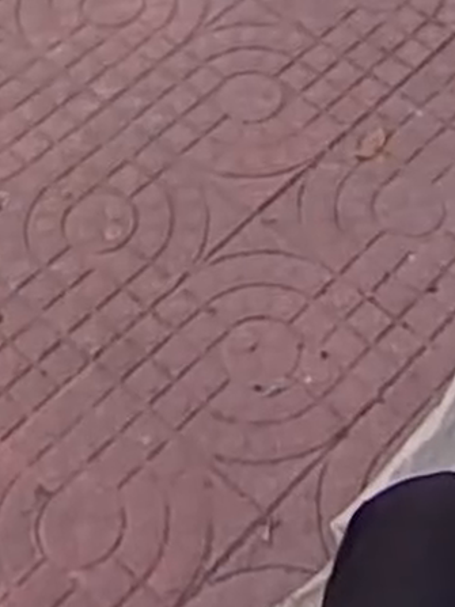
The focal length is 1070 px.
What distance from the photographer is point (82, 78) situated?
1.364 meters

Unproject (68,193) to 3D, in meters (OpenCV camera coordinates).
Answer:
(-0.184, -0.129, 1.251)

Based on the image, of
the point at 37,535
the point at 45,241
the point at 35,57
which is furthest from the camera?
the point at 35,57

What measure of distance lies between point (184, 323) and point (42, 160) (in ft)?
0.949

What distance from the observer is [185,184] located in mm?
1252

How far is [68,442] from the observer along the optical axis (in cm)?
110.2

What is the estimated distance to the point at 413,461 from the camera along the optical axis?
1.041 meters

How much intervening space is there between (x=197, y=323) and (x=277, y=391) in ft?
0.392

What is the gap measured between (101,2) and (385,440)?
720 millimetres

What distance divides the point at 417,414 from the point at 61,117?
1.908ft

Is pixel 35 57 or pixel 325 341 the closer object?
pixel 325 341

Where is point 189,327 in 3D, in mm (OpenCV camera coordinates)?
(-40, 26, 1161)

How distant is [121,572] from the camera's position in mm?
1031

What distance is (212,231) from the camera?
1.225 m

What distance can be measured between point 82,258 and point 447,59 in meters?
0.527

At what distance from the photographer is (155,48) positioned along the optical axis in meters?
1.371

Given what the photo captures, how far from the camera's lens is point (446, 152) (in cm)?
126.3

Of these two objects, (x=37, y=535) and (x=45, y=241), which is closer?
(x=37, y=535)

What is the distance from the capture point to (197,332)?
1158mm

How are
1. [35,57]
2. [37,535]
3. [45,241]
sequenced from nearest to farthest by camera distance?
1. [37,535]
2. [45,241]
3. [35,57]

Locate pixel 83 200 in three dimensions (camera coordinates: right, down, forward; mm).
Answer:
(-166, -120, 1245)

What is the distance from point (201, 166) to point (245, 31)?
0.227m
